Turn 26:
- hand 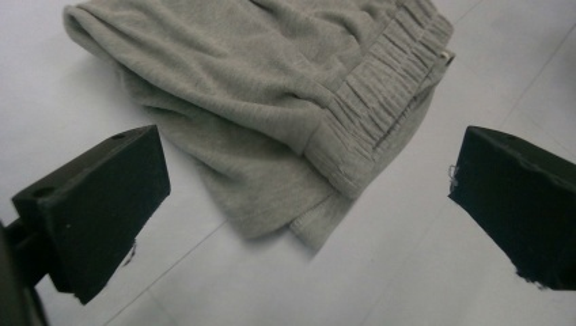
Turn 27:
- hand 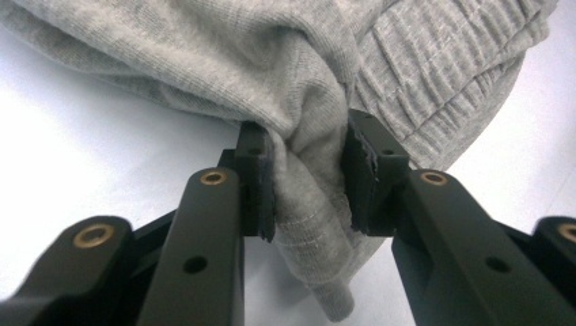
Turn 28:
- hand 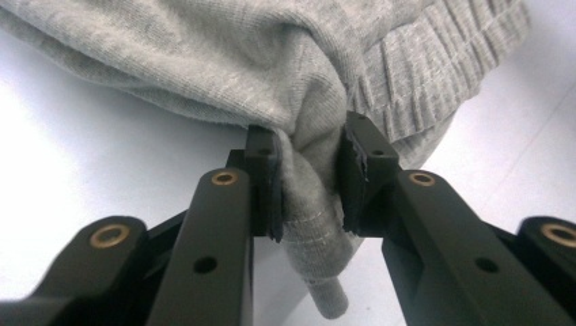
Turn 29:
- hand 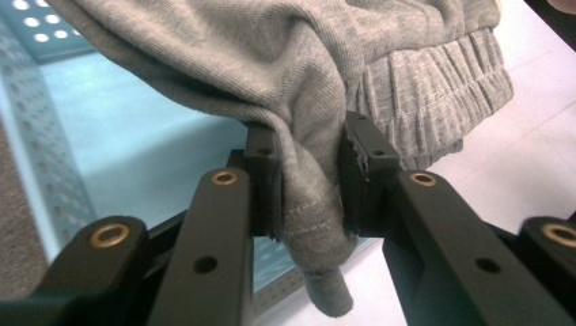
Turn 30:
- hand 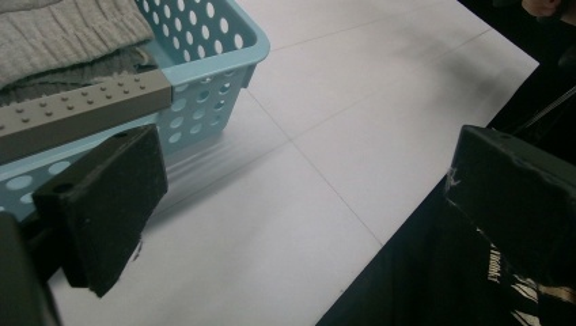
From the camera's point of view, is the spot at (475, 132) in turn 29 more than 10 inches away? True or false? True.
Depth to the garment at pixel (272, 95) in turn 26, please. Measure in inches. 6.4
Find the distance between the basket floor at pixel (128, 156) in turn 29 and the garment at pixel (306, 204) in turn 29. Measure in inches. 8.6
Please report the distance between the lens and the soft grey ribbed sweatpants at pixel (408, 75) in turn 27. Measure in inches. 4.0
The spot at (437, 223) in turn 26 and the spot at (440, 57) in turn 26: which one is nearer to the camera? spot at (437, 223) in turn 26
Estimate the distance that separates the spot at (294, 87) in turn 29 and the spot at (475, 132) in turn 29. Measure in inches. 15.0
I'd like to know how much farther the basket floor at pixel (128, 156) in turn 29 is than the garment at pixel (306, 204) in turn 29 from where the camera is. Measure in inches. 6.4
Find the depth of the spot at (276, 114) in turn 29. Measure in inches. 3.7
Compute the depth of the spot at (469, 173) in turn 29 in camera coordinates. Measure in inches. 13.8
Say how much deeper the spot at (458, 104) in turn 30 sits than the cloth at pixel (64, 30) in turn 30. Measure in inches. 7.7
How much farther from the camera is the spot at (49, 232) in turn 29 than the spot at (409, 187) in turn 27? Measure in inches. 3.3
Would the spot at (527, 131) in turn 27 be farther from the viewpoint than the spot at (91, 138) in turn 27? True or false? True.
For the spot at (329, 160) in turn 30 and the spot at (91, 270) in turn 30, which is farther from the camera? spot at (329, 160) in turn 30
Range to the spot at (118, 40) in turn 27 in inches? 2.7
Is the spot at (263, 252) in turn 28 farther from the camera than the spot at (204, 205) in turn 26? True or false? False.
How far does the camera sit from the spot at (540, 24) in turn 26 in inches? 12.6
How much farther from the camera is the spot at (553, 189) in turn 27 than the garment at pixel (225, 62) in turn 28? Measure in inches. 1.6
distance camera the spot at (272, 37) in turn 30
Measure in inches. 12.0
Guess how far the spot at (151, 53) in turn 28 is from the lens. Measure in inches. 3.5
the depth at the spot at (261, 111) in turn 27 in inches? 2.8
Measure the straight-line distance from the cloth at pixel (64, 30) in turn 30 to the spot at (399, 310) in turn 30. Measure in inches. 10.5
